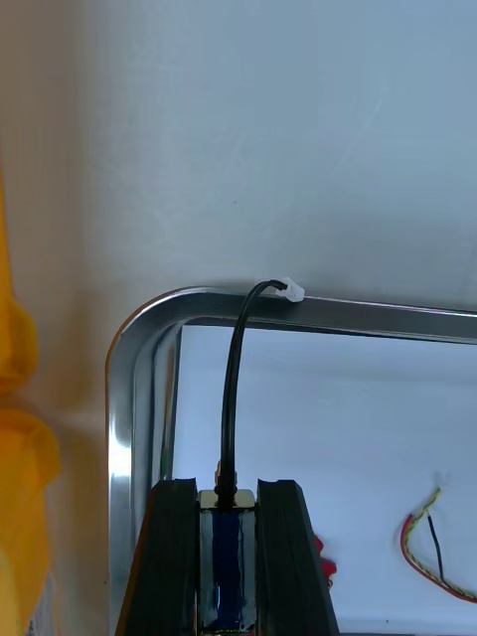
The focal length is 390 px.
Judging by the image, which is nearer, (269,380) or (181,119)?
(181,119)

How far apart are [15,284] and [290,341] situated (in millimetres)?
125

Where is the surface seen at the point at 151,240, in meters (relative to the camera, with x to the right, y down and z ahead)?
(-0.033, -0.029, 0.166)

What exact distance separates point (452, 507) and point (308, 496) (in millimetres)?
85

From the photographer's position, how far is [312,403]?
7.61 inches

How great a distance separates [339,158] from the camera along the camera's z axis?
0.158 metres

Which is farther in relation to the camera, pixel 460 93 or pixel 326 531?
pixel 326 531

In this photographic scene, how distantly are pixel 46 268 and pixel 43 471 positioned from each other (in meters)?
0.103

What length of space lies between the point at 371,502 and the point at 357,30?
22.6cm

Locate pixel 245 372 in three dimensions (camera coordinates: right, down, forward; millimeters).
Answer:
(8, 30, 185)

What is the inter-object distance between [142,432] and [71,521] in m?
0.094

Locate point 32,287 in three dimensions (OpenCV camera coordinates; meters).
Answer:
(-0.086, -0.009, 0.171)

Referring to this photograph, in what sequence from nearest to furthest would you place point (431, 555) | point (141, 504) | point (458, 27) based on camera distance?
point (458, 27), point (141, 504), point (431, 555)

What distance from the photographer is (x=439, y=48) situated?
14.6cm

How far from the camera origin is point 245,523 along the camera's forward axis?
92mm

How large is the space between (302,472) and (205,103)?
183 mm

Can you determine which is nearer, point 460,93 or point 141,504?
point 460,93

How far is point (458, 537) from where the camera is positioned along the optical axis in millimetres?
228

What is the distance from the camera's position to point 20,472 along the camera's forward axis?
0.179m

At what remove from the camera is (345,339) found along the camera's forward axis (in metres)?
0.183

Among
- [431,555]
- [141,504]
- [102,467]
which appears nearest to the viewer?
[141,504]

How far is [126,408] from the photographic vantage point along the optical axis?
6.16 inches

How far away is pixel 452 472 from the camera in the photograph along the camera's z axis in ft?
0.695
